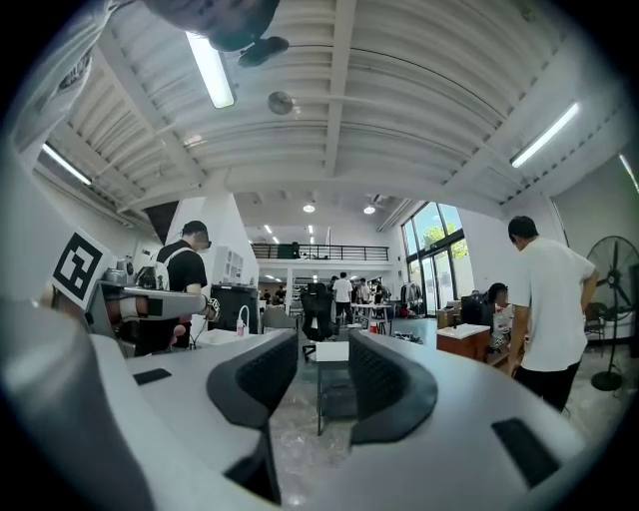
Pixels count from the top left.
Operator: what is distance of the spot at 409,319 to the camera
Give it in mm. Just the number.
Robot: 5259
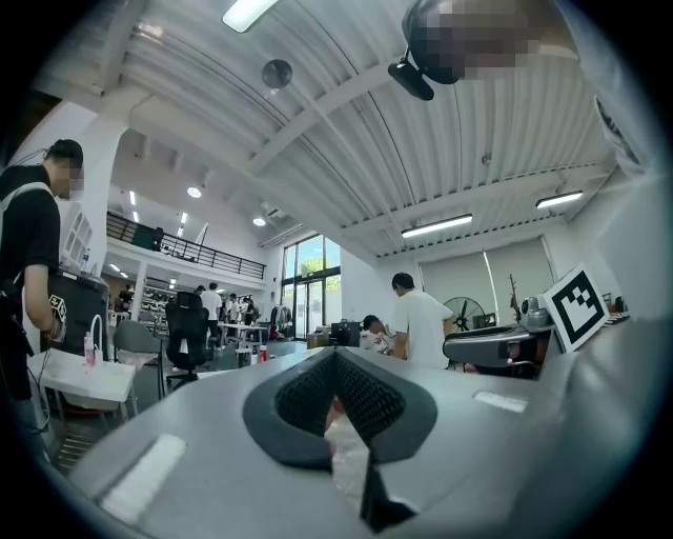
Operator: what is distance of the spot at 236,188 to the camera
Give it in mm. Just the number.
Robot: 5435
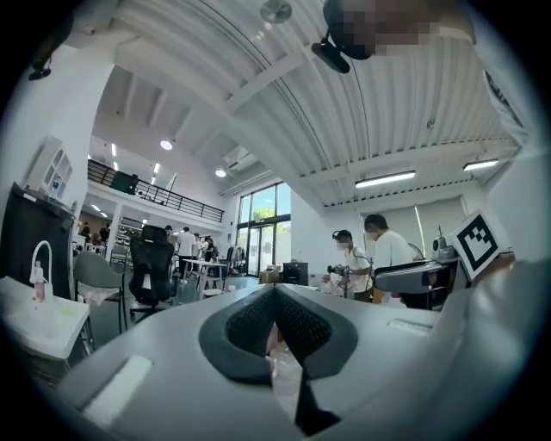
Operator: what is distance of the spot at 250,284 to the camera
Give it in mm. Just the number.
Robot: 4296
